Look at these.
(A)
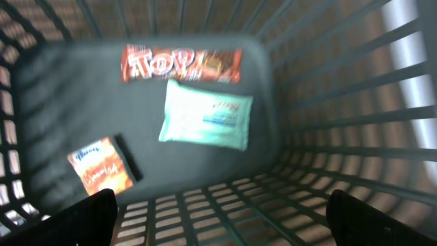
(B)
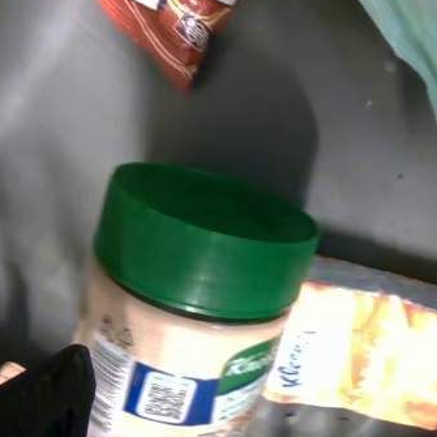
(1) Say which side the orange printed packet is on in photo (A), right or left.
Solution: left
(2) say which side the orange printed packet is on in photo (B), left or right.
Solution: right
